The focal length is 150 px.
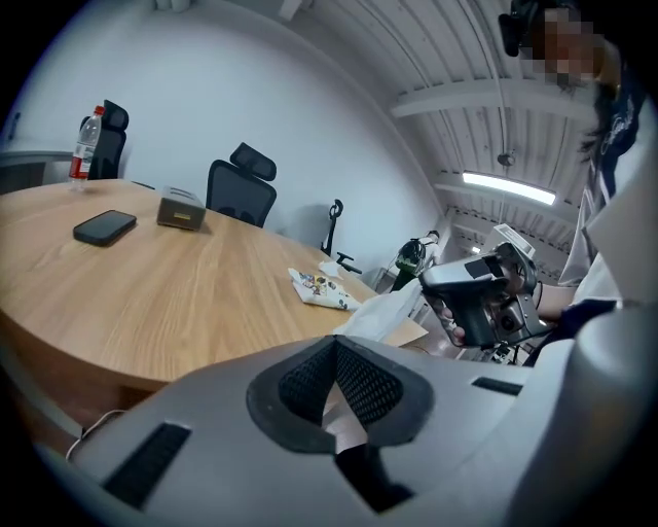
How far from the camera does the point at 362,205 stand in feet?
6.873

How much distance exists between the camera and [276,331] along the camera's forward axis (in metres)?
0.195

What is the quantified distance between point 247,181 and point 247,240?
715 millimetres

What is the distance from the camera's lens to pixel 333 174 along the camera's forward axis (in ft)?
5.534

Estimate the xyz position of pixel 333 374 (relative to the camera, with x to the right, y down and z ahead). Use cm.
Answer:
(0.1, 8.0, 9.6)

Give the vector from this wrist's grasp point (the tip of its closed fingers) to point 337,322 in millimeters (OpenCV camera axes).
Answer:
(4, 68, 185)

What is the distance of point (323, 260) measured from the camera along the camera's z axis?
0.773 metres

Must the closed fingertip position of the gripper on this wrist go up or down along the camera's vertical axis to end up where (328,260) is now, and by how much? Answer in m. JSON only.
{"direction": "up", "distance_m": 0.057}

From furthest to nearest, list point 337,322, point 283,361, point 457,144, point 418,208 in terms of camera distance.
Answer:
point 418,208 > point 457,144 > point 337,322 > point 283,361

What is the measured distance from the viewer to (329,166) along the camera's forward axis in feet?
5.316

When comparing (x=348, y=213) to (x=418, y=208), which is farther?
(x=418, y=208)

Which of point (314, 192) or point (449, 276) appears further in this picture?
point (314, 192)

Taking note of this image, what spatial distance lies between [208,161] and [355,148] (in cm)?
161.1

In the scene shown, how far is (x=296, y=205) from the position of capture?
161.9cm

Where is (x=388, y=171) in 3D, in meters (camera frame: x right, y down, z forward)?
(0.847, -1.359, 2.074)

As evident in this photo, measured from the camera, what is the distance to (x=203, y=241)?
1.038ft

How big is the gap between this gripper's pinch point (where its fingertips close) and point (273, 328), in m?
0.132

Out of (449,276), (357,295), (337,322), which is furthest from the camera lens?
(357,295)

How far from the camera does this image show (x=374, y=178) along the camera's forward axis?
79.21 inches

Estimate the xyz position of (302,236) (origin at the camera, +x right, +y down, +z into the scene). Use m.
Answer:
(-0.342, -0.299, 1.799)

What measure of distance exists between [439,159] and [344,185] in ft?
7.026

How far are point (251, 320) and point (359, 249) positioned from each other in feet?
7.521

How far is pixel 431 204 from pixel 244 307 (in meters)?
4.000

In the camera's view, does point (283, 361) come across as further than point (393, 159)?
No

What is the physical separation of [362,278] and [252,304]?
259.0cm

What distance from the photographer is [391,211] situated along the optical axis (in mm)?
2456

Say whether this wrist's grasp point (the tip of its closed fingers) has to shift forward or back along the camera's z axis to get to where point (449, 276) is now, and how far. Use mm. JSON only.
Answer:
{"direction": "forward", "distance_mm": 29}
